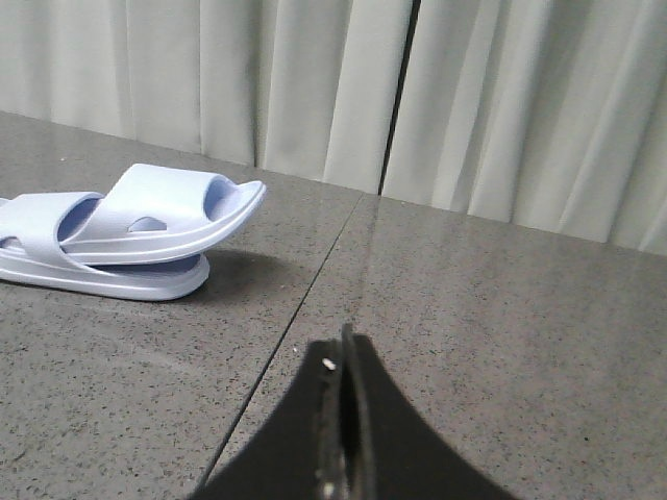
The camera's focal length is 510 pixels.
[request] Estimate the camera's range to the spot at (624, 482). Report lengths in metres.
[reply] Close to 0.339 m.
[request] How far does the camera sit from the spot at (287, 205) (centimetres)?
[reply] About 68.6 cm from the camera.
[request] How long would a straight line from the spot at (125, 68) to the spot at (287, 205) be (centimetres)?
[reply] approx 34.5 cm
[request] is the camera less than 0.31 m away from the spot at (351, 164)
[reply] no
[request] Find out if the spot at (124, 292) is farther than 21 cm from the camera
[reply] yes
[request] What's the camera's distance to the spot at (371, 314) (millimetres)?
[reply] I'd say 477 mm.
